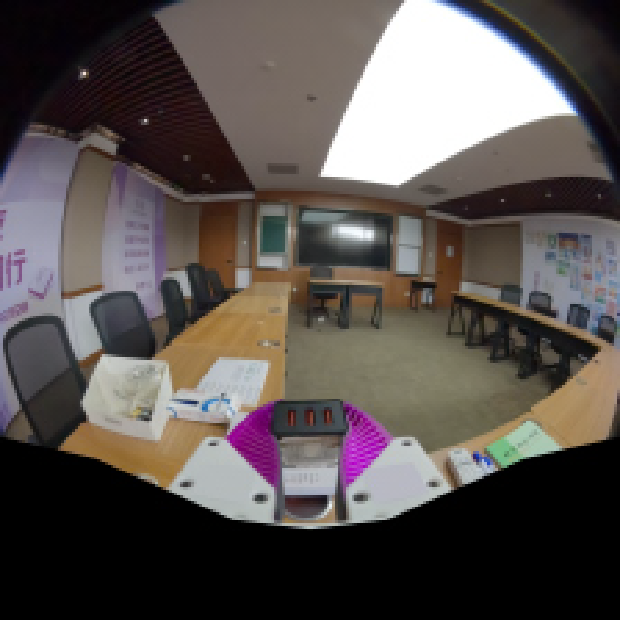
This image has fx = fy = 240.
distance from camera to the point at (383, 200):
527.7 centimeters.
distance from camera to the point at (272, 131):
227.6 centimeters.
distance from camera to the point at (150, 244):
349.8 centimeters.
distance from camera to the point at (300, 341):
319.9 centimeters.
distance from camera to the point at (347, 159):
304.5 centimeters.
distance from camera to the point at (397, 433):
142.7 centimeters.
